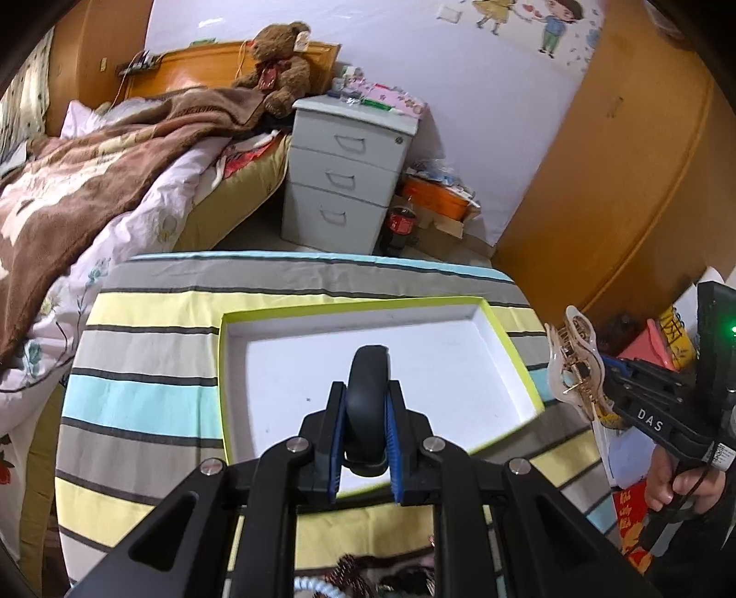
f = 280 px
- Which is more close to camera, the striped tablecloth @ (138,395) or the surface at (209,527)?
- the surface at (209,527)
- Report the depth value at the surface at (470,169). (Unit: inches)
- 45.8 inches
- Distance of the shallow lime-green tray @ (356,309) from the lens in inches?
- 10.3 inches
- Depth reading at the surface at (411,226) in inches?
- 42.7 inches
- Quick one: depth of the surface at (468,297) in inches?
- 11.9 inches
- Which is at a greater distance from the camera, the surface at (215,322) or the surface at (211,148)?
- the surface at (211,148)
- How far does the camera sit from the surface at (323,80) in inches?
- 34.7 inches
